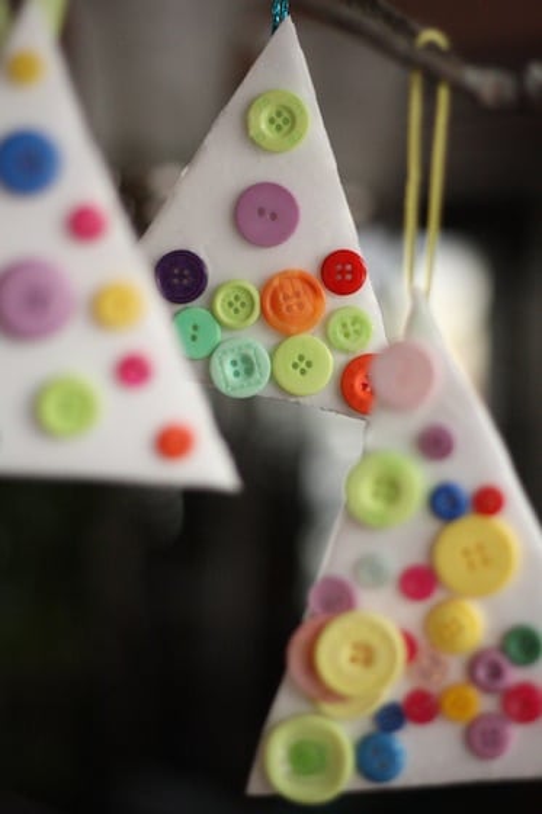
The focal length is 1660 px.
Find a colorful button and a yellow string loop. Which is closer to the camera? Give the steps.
Colorful button: at (308, 759), depth ≈ 42.1 cm
Yellow string loop: at (416, 166), depth ≈ 47.7 cm
Compare the depths: 42.1 < 47.7
Closer to the camera: colorful button
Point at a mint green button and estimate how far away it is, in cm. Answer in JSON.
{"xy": [384, 489], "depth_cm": 41.4}
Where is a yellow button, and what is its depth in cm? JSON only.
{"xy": [475, 555], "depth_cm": 41.3}
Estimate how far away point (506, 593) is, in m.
0.42
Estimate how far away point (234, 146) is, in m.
0.44
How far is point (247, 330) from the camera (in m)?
0.45
